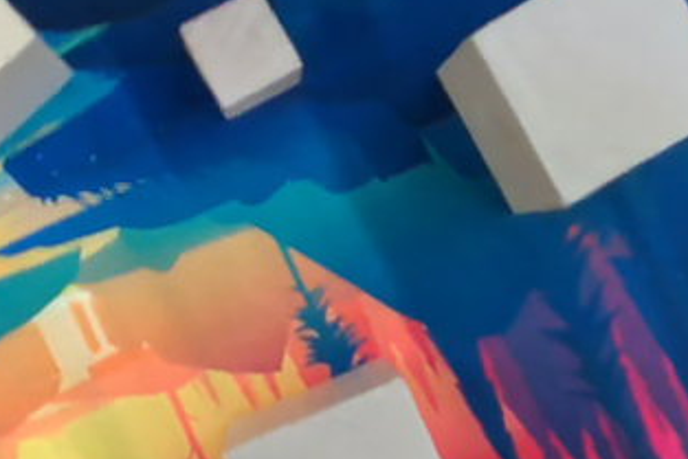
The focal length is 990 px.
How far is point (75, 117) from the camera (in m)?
0.35
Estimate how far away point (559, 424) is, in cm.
35.7
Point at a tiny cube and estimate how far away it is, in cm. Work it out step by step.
Position in the image: (238, 45)
Opposite edges: (219, 7), (267, 98)
Apparent size = √((267 − 219)² + (98 − 7)²) = 103 px
Actual size ≈ 3.3 cm
Distance from the camera = focal length × actual size / apparent size = 990 × 3.3 / 103 = 31.7 cm
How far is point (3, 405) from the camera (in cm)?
35.1
